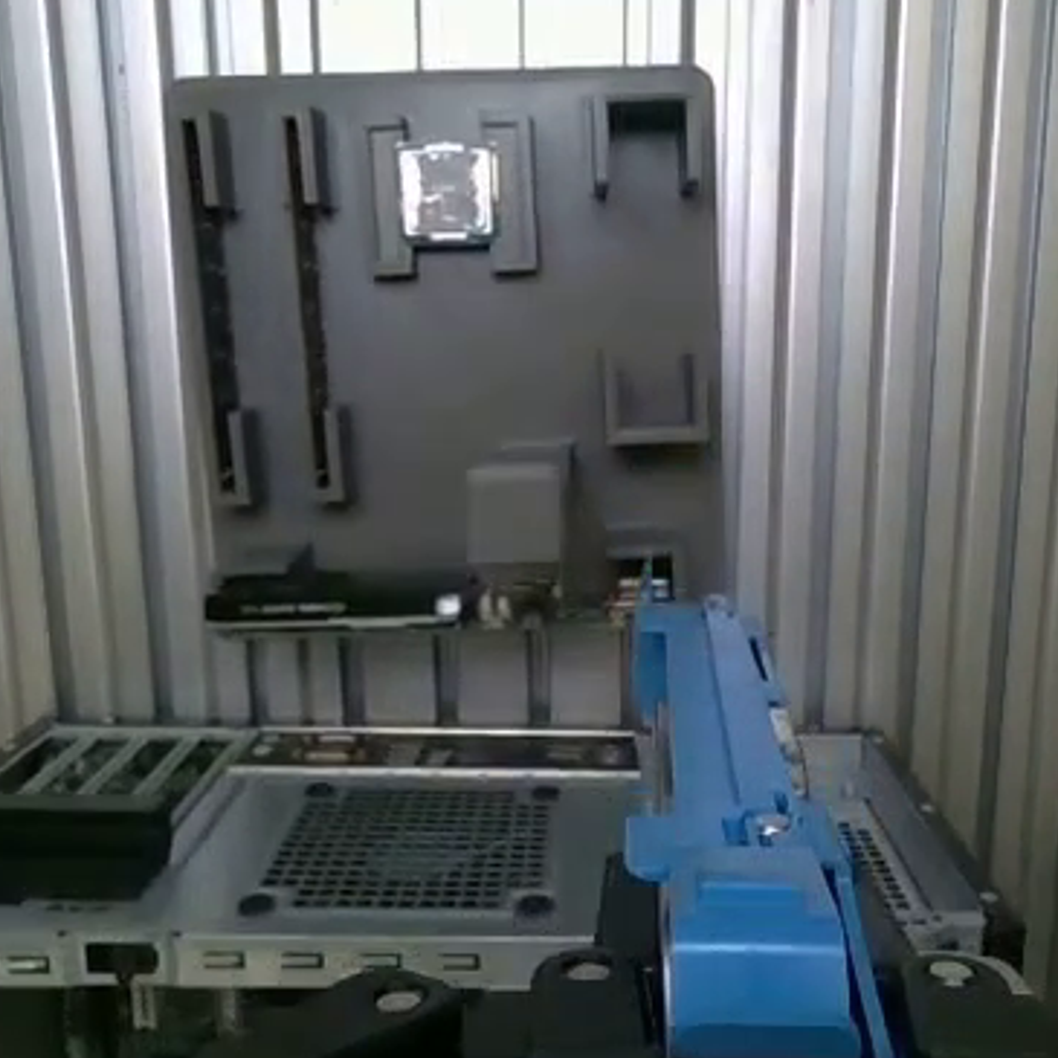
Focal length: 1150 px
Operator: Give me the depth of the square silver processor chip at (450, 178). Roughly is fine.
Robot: 0.42 metres
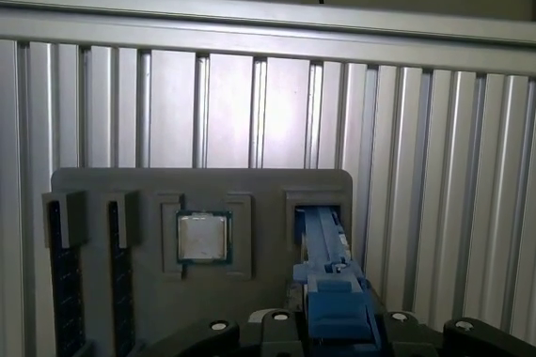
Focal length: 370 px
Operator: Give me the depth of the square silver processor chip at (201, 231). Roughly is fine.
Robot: 0.25 metres
